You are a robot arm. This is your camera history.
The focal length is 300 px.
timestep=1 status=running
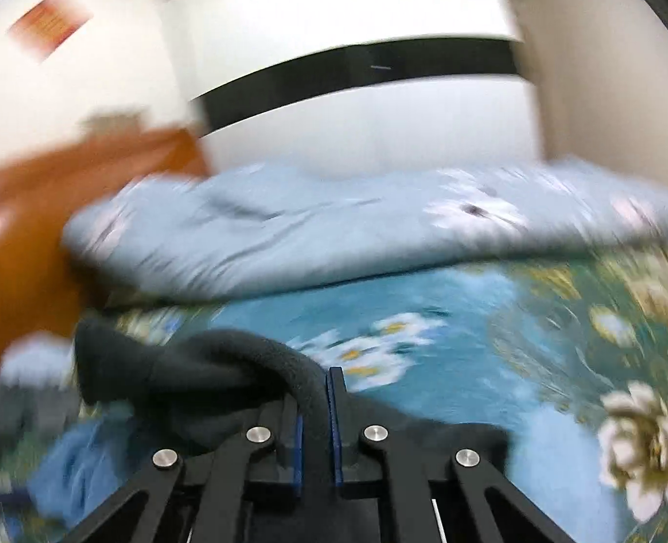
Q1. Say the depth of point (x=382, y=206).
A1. 72.7 cm.

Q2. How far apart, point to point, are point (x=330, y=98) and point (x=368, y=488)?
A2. 181.6 cm.

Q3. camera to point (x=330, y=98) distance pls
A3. 153.4 cm.

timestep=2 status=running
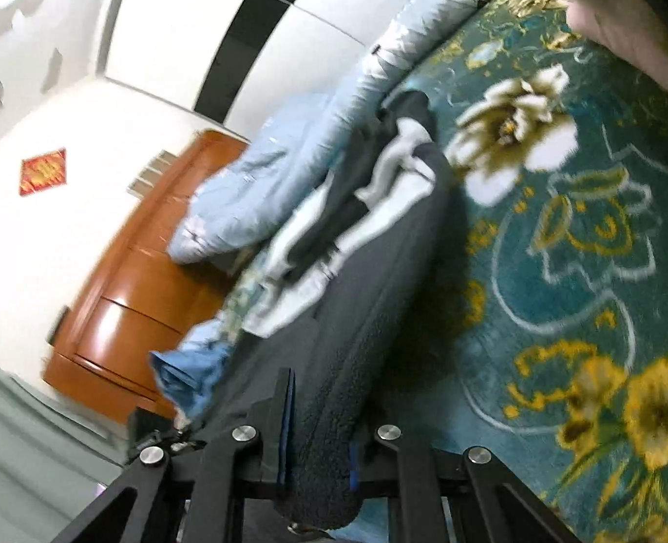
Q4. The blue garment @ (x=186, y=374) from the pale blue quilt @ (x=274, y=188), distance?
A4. 59.1 cm.

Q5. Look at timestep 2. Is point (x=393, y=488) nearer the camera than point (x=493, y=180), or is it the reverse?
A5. Point (x=393, y=488).

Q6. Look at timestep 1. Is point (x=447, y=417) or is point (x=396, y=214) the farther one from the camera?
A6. Point (x=396, y=214).

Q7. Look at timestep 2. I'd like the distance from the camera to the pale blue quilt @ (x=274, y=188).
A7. 89.1 cm.

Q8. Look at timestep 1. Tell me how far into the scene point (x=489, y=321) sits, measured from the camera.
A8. 36.6 cm.

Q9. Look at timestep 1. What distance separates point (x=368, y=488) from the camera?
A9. 6.2 cm.

